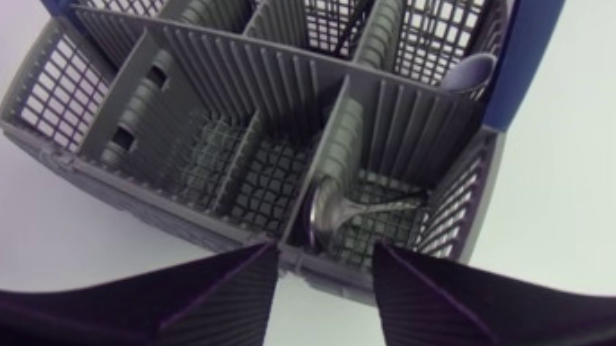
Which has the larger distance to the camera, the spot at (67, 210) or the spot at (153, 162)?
Looks like the spot at (67, 210).
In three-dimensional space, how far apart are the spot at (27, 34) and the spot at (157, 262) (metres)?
About 0.295 m, straight-line.
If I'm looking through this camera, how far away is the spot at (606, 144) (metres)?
About 0.247 m from the camera.
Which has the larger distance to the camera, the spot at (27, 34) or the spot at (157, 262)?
The spot at (27, 34) is more distant.
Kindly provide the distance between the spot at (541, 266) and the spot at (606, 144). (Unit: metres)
About 0.112 m apart.
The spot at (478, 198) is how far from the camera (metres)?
Approximately 0.131 m.
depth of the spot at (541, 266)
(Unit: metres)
It's 0.227 m away.
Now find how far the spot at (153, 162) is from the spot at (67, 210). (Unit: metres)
Best guess: 0.119 m.
